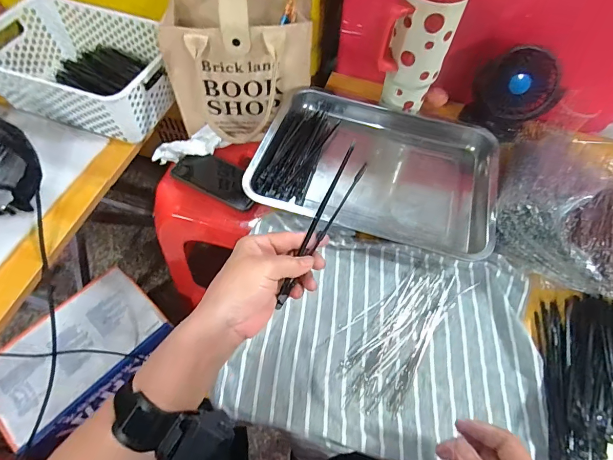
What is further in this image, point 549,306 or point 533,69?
point 533,69

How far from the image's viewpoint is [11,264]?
0.526 meters

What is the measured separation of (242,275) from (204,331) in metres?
0.055

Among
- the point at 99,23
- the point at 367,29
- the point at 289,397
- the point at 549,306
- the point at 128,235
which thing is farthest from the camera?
the point at 128,235

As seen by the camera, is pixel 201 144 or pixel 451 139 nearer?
pixel 451 139

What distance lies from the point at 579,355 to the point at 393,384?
0.713ft

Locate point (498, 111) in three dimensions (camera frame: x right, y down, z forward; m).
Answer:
(0.312, -0.191, 0.588)

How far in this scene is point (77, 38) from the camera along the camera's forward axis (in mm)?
722

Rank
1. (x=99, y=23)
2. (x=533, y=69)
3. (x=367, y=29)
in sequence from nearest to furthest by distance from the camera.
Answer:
(x=533, y=69) → (x=367, y=29) → (x=99, y=23)

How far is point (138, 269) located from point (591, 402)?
1.035 metres

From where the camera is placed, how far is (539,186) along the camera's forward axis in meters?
0.469

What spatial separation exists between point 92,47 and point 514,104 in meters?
0.777

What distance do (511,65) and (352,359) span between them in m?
0.491

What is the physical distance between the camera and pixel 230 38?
531mm

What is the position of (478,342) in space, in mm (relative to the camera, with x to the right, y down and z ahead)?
(211, 139, 444)

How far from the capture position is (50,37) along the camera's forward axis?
0.725 m

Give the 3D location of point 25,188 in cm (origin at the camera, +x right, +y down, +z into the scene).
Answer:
(-41.9, -6.2, 55.1)

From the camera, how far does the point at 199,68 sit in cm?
57.2

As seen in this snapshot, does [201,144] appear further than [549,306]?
Yes

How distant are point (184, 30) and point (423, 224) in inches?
17.22

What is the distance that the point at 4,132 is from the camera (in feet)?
1.934

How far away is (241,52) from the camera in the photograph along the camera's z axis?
550mm

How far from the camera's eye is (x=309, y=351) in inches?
17.00
